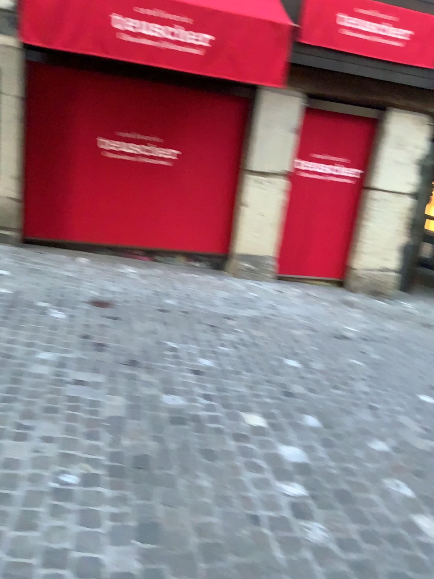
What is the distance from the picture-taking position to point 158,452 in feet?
7.13

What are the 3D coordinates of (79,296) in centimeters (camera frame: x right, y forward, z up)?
(-117, 411, -11)

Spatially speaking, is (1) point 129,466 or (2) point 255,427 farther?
(2) point 255,427

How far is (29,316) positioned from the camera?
3465 mm

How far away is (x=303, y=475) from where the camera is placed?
2211mm

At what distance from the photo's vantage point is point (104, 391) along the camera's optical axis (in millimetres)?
2627

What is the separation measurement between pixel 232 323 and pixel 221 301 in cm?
64

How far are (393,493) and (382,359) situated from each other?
195cm

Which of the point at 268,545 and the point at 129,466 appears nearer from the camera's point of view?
the point at 268,545

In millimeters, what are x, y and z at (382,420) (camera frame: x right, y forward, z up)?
(1019, 2947, -845)

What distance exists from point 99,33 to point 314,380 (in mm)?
3351

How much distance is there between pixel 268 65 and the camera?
176 inches

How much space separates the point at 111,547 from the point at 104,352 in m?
1.65

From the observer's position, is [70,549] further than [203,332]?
No

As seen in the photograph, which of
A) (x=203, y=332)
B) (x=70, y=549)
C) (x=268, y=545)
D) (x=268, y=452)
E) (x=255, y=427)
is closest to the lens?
(x=70, y=549)

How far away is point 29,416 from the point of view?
224cm

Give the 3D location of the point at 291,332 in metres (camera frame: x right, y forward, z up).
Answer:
(0.67, 4.27, -0.44)

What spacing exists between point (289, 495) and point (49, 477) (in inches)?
38.9

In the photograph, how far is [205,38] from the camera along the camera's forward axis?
427 centimetres

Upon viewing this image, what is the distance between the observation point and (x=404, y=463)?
2.49 metres

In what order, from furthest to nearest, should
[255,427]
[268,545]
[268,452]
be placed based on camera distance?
[255,427], [268,452], [268,545]

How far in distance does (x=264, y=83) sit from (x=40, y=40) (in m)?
2.00

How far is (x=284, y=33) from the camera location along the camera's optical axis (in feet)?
14.6
